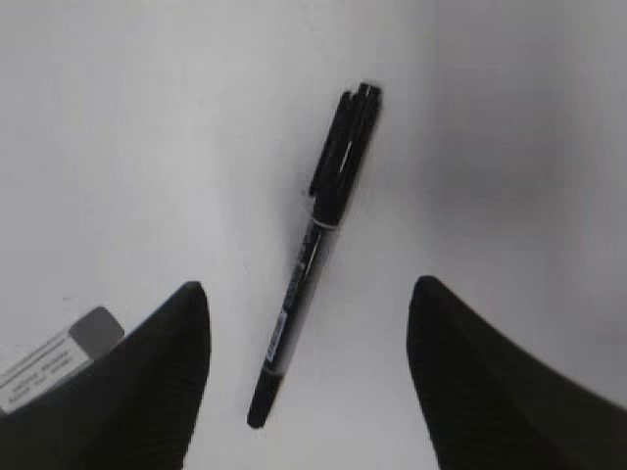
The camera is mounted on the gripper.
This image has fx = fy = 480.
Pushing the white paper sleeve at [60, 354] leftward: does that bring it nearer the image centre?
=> No.
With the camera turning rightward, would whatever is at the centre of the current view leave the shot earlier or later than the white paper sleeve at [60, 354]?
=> Later.
